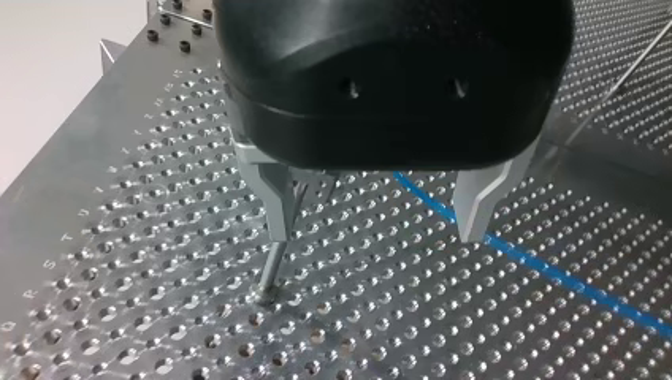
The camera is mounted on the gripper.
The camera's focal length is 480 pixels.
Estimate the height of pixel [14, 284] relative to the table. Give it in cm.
0 centimeters
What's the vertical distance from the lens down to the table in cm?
28 centimeters
